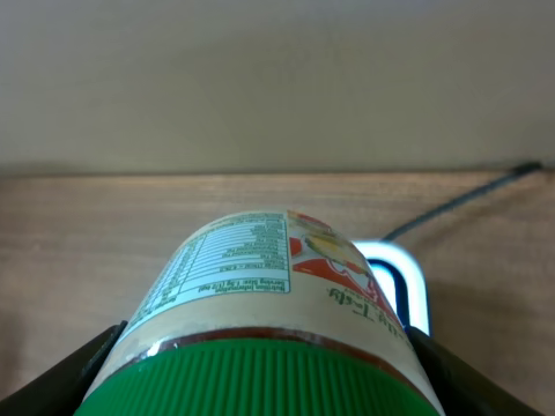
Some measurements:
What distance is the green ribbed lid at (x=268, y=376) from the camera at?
5.5 cm, roughly.

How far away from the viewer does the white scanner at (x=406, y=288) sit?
Roughly 18.4 cm.

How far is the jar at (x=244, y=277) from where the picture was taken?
Its depth is about 7.6 cm.

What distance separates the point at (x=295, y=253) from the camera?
8.5 cm or so.

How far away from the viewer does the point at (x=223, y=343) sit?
About 6.0 cm from the camera.

